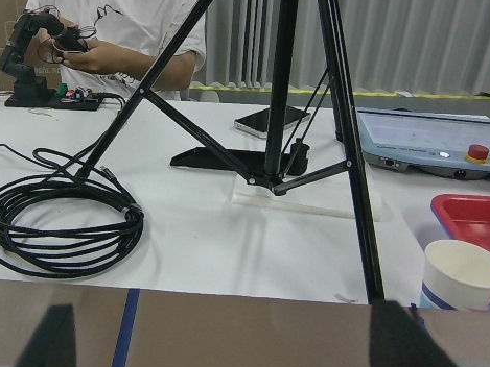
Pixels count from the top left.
What left/right and up/down correction puts the tripod dead ahead of the jaws? Answer in a sentence.
To face the tripod head-on, the hand should translate 13.6 cm right and 15.4 cm up.
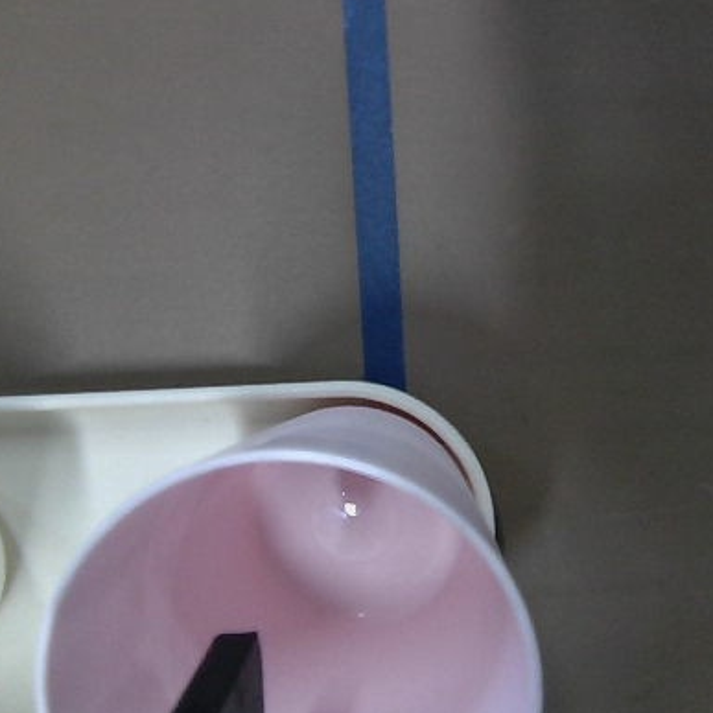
What left/right and up/down correction puts the pink cup dead ahead of the jaws? Answer in a sentence.
To face the pink cup head-on, the hand should translate 4.5 cm left and 0.3 cm up.
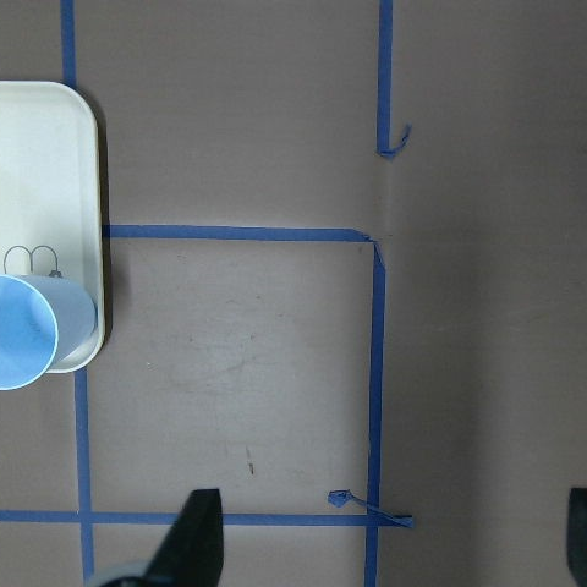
What left/right and up/down correction puts the blue cup dead ahead of the jaws? Answer in a sentence.
To face the blue cup head-on, the hand should translate 27.4 cm left and 0.4 cm up.
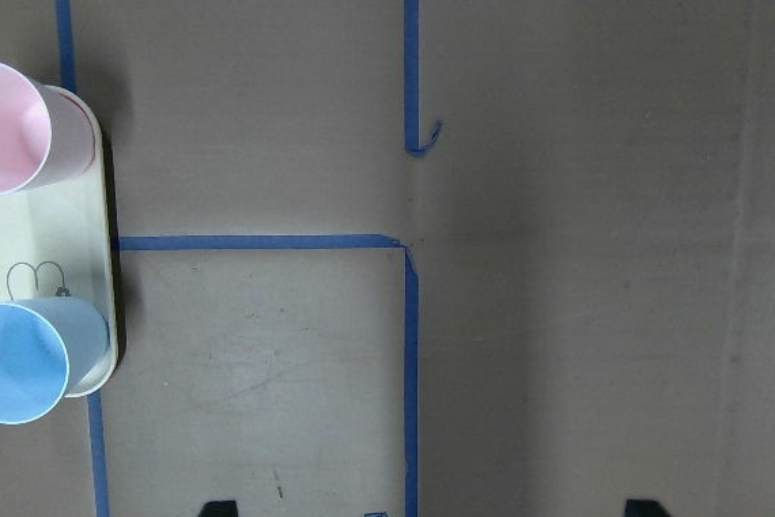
What left/right and up/down correction puts the pink cup seen at (x=21, y=136) dead ahead of the jaws? Answer in a sentence.
To face the pink cup seen at (x=21, y=136) head-on, the hand should translate 27.4 cm left and 12.9 cm up.
